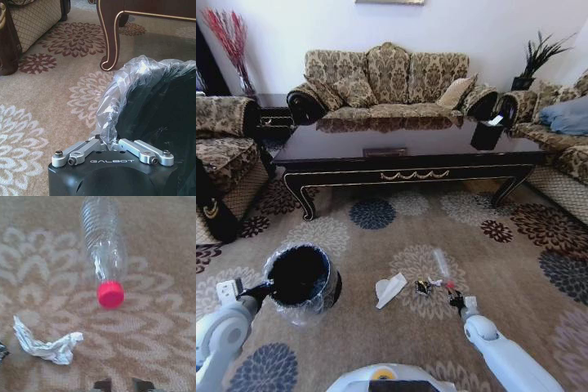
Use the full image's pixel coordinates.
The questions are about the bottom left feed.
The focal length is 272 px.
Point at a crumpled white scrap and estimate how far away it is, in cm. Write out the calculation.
Location: (47, 345)
Opposite edges: (14, 334), (73, 349)
Size in the image = √((73 − 14)² + (349 − 334)²) = 61 px
True size ≈ 6.3 cm
Depth = focal length × true size / size in the image = 272 × 6.3 / 61 = 28.1 cm
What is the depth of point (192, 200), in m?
0.660
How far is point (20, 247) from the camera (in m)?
0.417
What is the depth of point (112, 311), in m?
0.346
